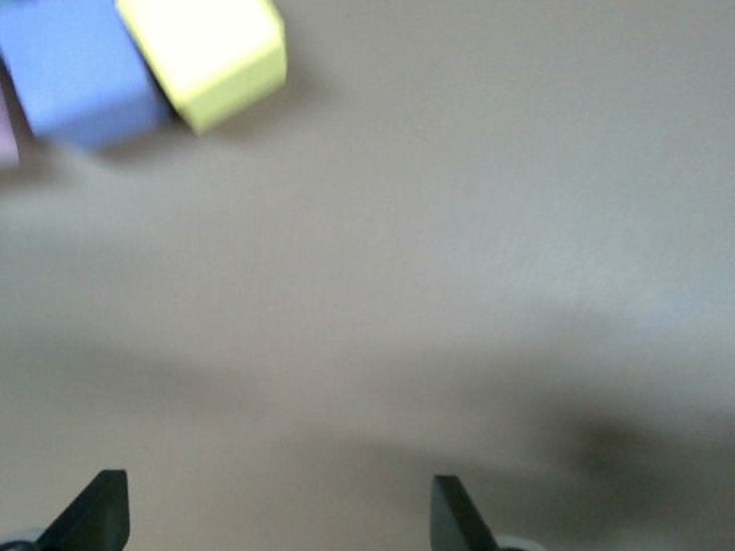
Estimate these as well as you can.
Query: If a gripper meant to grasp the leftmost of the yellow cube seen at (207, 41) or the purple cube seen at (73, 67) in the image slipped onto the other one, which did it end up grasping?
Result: the yellow cube
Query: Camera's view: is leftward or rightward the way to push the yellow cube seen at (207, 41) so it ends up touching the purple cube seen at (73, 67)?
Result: leftward
